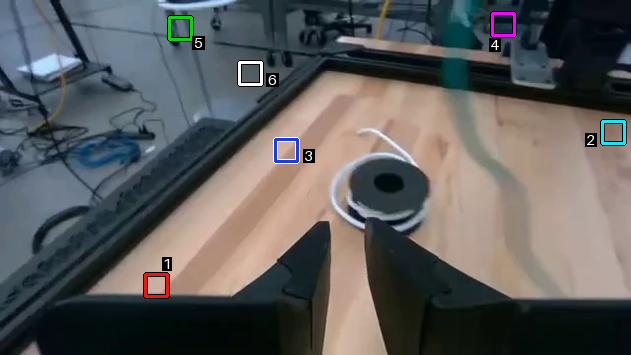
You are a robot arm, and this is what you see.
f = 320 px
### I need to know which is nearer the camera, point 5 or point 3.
point 3

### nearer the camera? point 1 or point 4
point 1

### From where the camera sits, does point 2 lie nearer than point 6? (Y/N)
Y

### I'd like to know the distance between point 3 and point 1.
19cm

